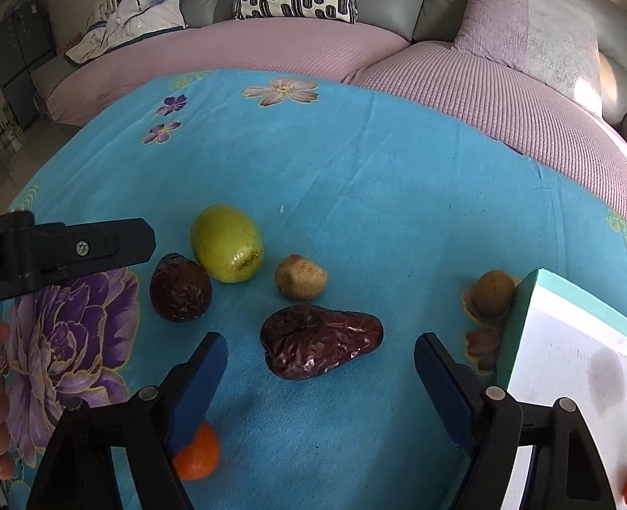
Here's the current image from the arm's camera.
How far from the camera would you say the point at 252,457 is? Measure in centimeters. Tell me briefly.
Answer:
Approximately 10.1 centimeters.
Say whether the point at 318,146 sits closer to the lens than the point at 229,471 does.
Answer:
No
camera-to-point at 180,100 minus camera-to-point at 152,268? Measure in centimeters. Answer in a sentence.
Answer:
The point at 180,100 sits 12.2 centimeters further back.
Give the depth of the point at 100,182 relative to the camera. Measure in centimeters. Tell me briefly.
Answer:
Approximately 20.7 centimeters.
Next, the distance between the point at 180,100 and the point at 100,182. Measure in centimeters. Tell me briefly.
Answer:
Roughly 14.5 centimeters in a straight line.
